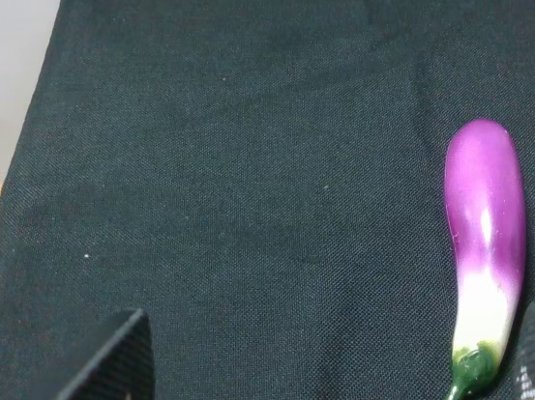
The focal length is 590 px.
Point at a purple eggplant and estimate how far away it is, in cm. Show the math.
Pixel: (485, 195)
Edges: (483, 388), (485, 120)
Size in the image = √((485 − 483)² + (388 − 120)²) = 268 px
Real size ≈ 17.8 cm
Depth = focal length × real size / size in the image = 590 × 17.8 / 268 = 39.2 cm
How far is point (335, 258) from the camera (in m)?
0.391
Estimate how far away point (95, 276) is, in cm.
38.9
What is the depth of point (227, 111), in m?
0.461
